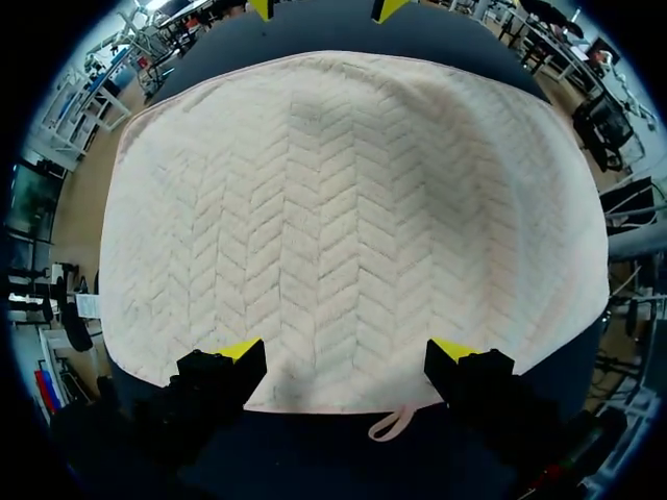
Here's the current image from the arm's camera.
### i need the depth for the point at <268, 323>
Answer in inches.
5.2 in

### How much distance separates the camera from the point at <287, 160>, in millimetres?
146 mm

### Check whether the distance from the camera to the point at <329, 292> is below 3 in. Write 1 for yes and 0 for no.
0

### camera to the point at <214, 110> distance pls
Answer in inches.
6.1 in

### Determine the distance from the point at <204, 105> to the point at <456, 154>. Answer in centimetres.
25.0 cm

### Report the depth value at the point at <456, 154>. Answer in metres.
0.145 m

